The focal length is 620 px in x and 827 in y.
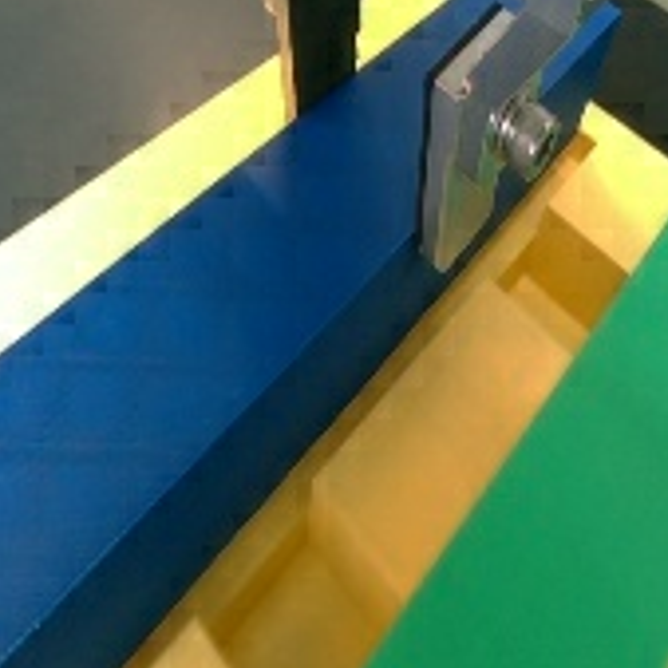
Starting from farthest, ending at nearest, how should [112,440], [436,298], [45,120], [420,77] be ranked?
[45,120]
[436,298]
[420,77]
[112,440]

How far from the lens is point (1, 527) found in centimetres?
9.8

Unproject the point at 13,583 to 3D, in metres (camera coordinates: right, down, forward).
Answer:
(-0.048, 0.028, 0.095)

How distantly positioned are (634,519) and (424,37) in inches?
4.01

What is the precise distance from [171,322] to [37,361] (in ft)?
0.078

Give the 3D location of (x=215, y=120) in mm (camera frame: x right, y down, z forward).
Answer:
(-38, -52, 199)

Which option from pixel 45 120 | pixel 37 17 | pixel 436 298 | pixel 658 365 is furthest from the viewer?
pixel 37 17

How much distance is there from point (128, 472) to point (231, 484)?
0.94 inches

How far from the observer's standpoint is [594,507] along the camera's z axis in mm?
116

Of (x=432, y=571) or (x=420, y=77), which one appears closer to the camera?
(x=432, y=571)

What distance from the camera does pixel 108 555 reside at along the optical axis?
9.8 centimetres

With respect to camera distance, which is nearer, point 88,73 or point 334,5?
point 334,5

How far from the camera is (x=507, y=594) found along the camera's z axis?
4.26 inches

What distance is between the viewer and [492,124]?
0.110m

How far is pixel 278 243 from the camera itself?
0.419 feet

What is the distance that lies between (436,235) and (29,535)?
0.084 metres

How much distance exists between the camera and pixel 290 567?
0.158 m

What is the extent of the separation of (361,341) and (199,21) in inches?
8.85

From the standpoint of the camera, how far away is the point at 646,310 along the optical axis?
0.452 feet

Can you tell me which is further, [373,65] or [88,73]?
[88,73]

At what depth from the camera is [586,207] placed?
192 mm

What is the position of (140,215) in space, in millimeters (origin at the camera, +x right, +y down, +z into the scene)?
(-56, -26, 178)
